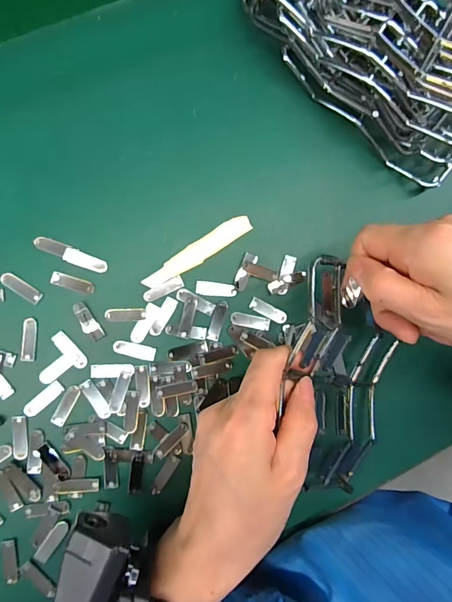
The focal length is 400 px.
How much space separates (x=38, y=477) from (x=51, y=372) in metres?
0.068

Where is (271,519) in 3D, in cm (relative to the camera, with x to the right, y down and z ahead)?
(2.4, 11.3, 20.5)

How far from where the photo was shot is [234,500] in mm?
200

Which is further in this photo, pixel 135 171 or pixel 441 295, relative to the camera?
pixel 135 171

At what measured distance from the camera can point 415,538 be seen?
242 millimetres

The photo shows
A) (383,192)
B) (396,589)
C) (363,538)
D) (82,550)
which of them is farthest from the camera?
(383,192)

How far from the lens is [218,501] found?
8.09 inches

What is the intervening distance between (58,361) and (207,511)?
0.135 metres

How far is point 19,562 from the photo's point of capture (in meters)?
0.257

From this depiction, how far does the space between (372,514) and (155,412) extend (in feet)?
0.527

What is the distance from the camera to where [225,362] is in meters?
0.276

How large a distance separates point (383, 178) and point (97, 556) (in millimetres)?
297

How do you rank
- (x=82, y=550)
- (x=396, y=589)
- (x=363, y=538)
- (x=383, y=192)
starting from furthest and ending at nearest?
(x=383, y=192) → (x=363, y=538) → (x=396, y=589) → (x=82, y=550)

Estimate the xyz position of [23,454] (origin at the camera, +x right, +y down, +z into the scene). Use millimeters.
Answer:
(-131, 100, 258)

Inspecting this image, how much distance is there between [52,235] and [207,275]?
0.348 ft

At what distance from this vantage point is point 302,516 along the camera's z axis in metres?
0.282

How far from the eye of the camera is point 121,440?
0.874ft

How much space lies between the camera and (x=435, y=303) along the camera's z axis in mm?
199

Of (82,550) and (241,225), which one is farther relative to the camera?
(241,225)

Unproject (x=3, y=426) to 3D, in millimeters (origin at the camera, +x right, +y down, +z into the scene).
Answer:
(-145, 82, 259)

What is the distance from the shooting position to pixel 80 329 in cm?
26.5

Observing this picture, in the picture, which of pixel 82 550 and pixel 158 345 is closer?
pixel 82 550

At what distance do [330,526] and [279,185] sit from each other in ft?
0.766
